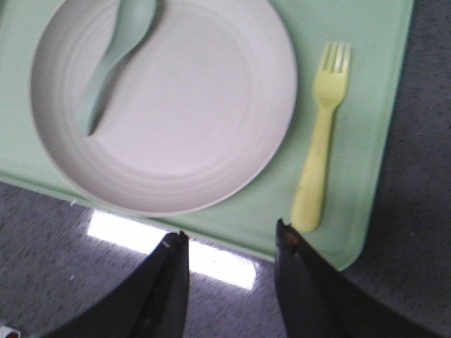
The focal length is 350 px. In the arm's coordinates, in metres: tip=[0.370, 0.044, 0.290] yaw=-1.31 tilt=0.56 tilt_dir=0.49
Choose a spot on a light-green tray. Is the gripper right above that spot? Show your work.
Light-green tray: pixel (240, 222)
Where the gripper would land: (261, 237)
Offset right in the image ~ -0.016 m
Offset up in the image ~ 0.014 m
Image right, in the arm's axes = (cos(yaw), sin(yaw)) = (cos(-1.31), sin(-1.31)) = (0.258, -0.966)
Image up, in the arm's axes = (-sin(yaw), cos(yaw)) = (0.966, 0.258)
Move = offset right * image right + offset up * image up = -0.016 * (0.258, -0.966) + 0.014 * (0.966, 0.258) = (0.009, 0.019) m
Target = tip + move = (0.370, 0.044) + (0.009, 0.019) = (0.379, 0.063) m
Length of the move = sqrt(0.009**2 + 0.019**2) = 0.021 m
Lined up (within 0.02 m)? 0.021 >= 0.02, so no
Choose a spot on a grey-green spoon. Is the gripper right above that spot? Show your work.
Grey-green spoon: pixel (135, 15)
Where the gripper would land: (261, 237)
Offset right in the image ~ -0.105 m
Offset up in the image ~ 0.203 m
Image right, in the arm's axes = (cos(yaw), sin(yaw)) = (cos(-1.31), sin(-1.31)) = (0.258, -0.966)
Image up, in the arm's axes = (-sin(yaw), cos(yaw)) = (0.966, 0.258)
Move = offset right * image right + offset up * image up = -0.105 * (0.258, -0.966) + 0.203 * (0.966, 0.258) = (0.169, 0.154) m
Target = tip + move = (0.370, 0.044) + (0.169, 0.154) = (0.539, 0.198) m
Length of the move = sqrt(0.169**2 + 0.154**2) = 0.229 m
Lined up (within 0.02 m)? 0.229 >= 0.02, so no
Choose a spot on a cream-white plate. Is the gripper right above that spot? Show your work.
Cream-white plate: pixel (196, 119)
Where the gripper would land: (261, 237)
Offset right in the image ~ -0.052 m
Offset up in the image ~ 0.104 m
Image right, in the arm's axes = (cos(yaw), sin(yaw)) = (cos(-1.31), sin(-1.31)) = (0.258, -0.966)
Image up, in the arm's axes = (-sin(yaw), cos(yaw)) = (0.966, 0.258)
Move = offset right * image right + offset up * image up = -0.052 * (0.258, -0.966) + 0.104 * (0.966, 0.258) = (0.087, 0.077) m
Target = tip + move = (0.370, 0.044) + (0.087, 0.077) = (0.457, 0.121) m
Length of the move = sqrt(0.087**2 + 0.077**2) = 0.116 m
Lined up (within 0.02 m)? 0.116 >= 0.02, so no
